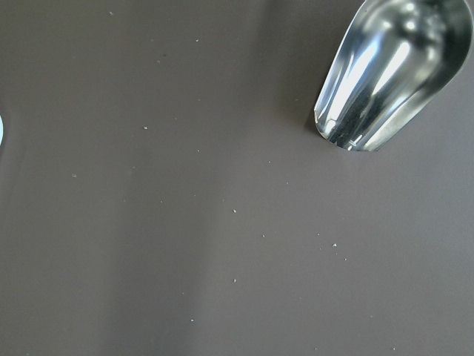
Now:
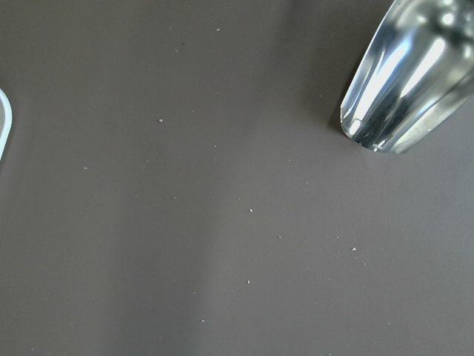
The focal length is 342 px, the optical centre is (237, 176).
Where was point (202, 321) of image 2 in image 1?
[191, 321]
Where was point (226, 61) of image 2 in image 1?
[205, 70]
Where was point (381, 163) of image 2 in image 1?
[356, 161]
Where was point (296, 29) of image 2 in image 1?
[271, 37]
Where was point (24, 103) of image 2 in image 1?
[14, 115]
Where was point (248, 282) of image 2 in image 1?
[234, 281]
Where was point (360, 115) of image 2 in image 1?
[334, 115]
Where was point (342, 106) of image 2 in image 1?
[316, 108]
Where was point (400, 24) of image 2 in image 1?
[366, 29]
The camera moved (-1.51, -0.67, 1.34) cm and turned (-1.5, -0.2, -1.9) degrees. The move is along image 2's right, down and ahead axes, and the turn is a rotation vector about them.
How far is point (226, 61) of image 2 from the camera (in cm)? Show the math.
Same point in image 1: (205, 70)
Lens distortion: small
Corrected for the turn = (205, 70) rotated by (1.5, 0.2, 1.9) degrees = (210, 59)
Disparity in x = 210 - 226 = -16 px
Pixels from centre = 210 - 237 = -27 px
Depth = (focal length × move right - pixels from centre × move ahead) / disparity = (342 × (-1.51) - (-27) × 1.34) / (-16) = (-516.42 - (-36.18)) / (-16) = -480.24 / (-16) = 30.0 cm
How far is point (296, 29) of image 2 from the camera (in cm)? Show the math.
Same point in image 1: (271, 37)
Lens distortion: small
Corrected for the turn = (271, 37) rotated by (1.5, 0.2, 1.9) degrees = (277, 28)
Disparity in x = 277 - 296 = -19 px
Pixels from centre = 277 - 237 = 40 px
Depth = (focal length × move right - pixels from centre × move ahead) / disparity = (342 × (-1.51) - 40 × 1.34) / (-19) = (-516.42 - 53.6) / (-19) = -570.02 / (-19) = 30.0 cm
